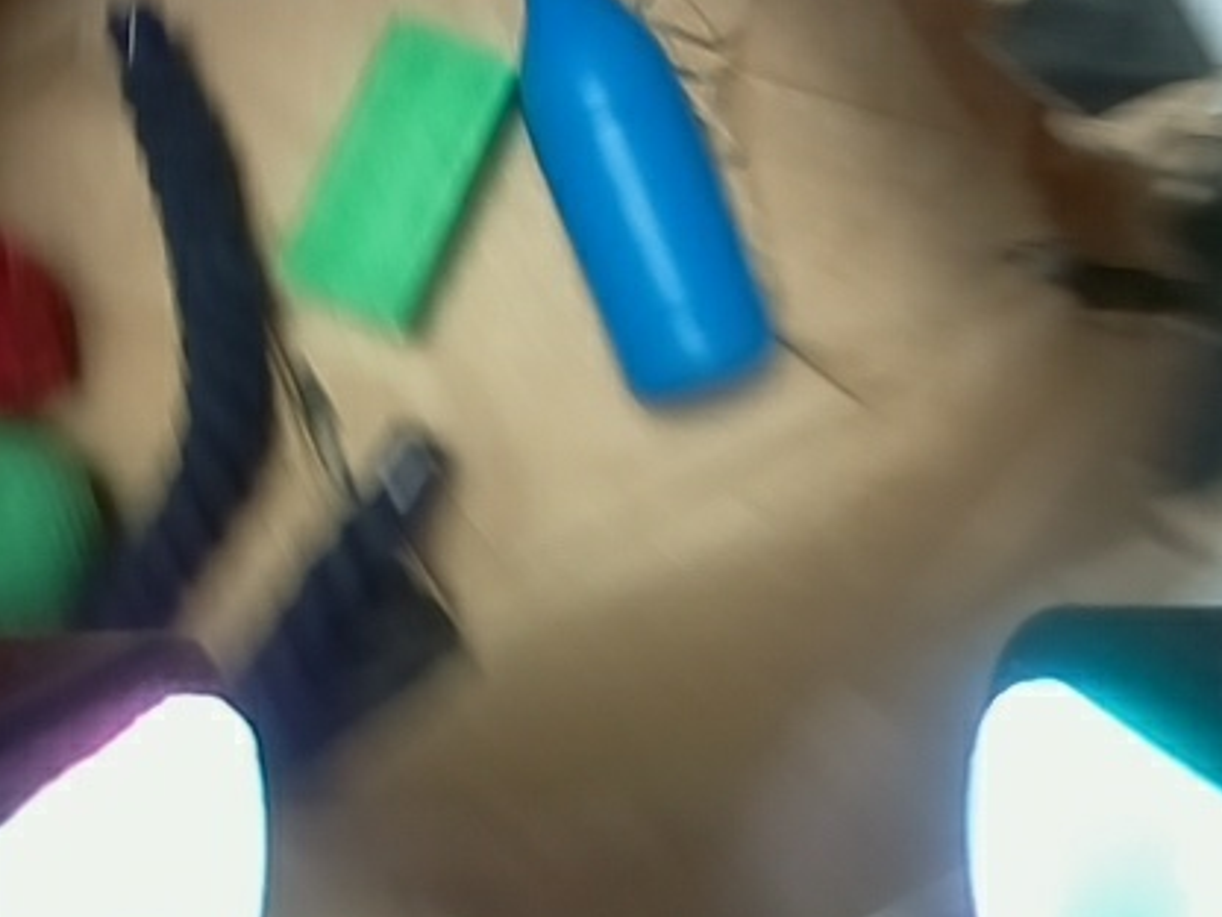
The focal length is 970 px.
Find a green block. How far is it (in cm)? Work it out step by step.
Position in the image: (403, 168)
Opposite edges: (340, 310), (456, 40)
Size in pixels = √((456 − 340)² + (310 − 40)²) = 294 px
Physical size ≈ 6.1 cm
Distance = focal length × physical size / size in pixels = 970 × 6.1 / 294 = 20.1 cm
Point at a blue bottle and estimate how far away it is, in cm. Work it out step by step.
Position in the image: (624, 154)
Opposite edges: (539, 161), (689, 102)
Size in pixels = √((689 − 539)² + (161 − 102)²) = 161 px
Physical size ≈ 3.2 cm
Distance = focal length × physical size / size in pixels = 970 × 3.2 / 161 = 19.3 cm
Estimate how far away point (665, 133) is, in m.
0.191
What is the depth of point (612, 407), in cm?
21.0
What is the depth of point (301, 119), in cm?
21.6
